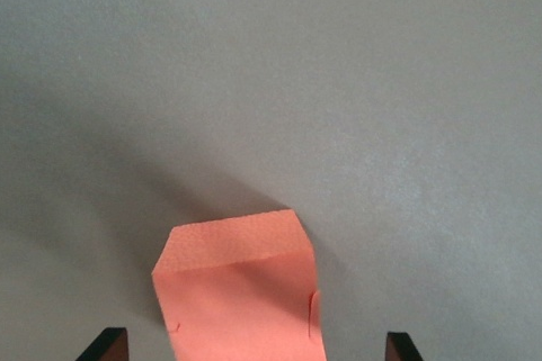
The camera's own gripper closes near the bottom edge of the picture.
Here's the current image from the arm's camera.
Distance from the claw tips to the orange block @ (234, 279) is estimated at 0.03 metres.
